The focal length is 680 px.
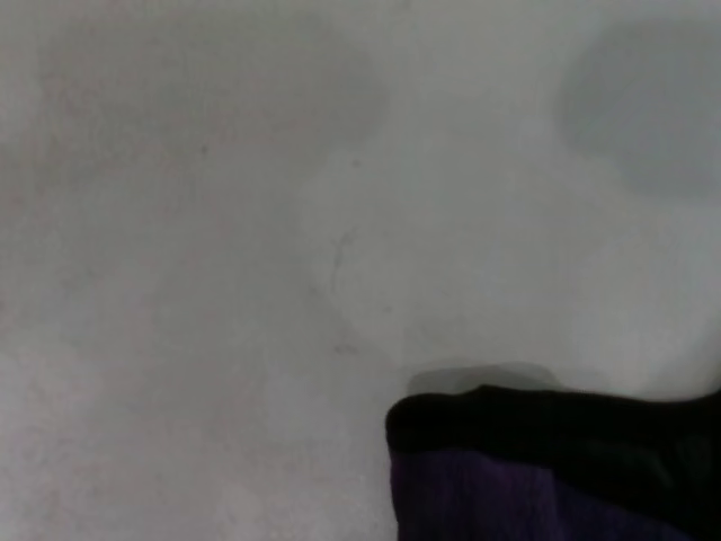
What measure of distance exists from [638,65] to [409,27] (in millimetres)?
80

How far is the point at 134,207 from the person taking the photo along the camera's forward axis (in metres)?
0.25

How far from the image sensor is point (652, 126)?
23.0 centimetres

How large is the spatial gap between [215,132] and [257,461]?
0.12 m

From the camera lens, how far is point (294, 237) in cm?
24.3

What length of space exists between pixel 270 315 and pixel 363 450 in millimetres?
57

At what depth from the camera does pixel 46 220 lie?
253mm

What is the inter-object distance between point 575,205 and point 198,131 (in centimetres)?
13.6

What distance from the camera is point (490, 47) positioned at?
9.52 inches

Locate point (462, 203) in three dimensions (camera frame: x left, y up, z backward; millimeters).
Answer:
(-33, 24, -237)

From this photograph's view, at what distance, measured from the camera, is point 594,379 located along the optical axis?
0.749 ft

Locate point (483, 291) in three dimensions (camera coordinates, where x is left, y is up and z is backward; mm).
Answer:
(-40, -7, -235)

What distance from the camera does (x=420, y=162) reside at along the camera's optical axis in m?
0.24

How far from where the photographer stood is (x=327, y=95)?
0.24 meters

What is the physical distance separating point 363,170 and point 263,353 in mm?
74

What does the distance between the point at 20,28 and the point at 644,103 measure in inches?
8.99

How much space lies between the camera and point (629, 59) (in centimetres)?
23.3

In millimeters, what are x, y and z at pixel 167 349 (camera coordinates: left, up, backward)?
(72, -28, -246)
